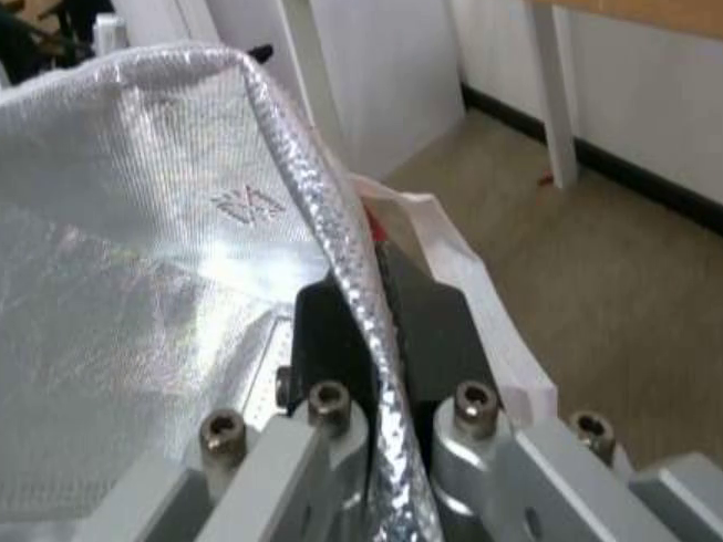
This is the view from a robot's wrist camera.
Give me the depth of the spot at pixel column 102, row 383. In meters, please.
0.195 m
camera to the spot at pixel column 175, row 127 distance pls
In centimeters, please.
15.4 cm
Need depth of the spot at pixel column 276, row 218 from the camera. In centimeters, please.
17.0 cm
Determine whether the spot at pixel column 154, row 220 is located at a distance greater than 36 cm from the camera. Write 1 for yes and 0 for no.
0
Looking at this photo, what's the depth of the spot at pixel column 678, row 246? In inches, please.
41.7 in
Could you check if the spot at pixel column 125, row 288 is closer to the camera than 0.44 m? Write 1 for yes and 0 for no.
1
